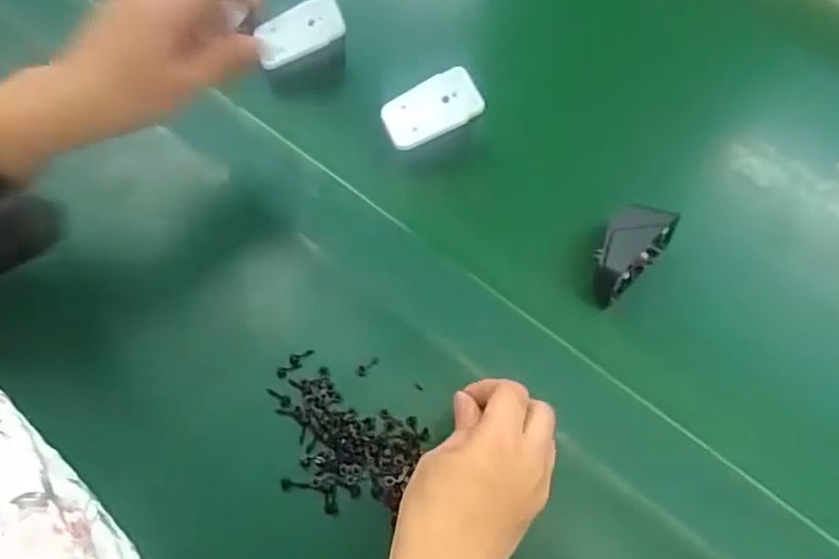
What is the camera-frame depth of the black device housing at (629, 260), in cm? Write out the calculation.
Opposite edges: (676, 213), (596, 303)
Actual size parallel to the image plane ≈ 8.3 cm
Size in the image = sqrt((676 - 596)^2 + (303 - 213)^2) = 120 px
Focal length ≈ 680 px
Depth = focal length * actual size / size in the image = 680 * 8.3 / 120 = 47.0 cm
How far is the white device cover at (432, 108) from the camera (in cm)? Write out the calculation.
Opposite edges: (385, 132), (477, 87)
Actual size parallel to the image plane ≈ 7.4 cm
Size in the image = sqrt((477 - 385)^2 + (132 - 87)^2) = 102 px
Depth = focal length * actual size / size in the image = 680 * 7.4 / 102 = 49.3 cm
